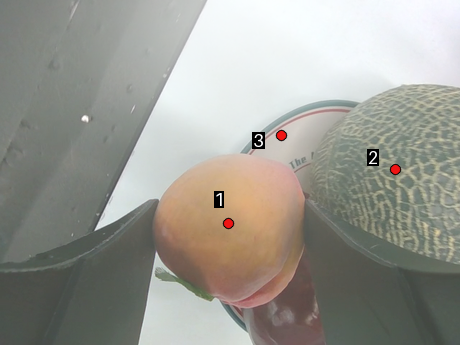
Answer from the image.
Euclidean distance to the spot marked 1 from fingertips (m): 0.052
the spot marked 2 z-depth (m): 0.130
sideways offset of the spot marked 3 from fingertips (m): right: 0.035
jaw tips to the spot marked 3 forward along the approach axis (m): 0.064
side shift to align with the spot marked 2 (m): right: 0.077
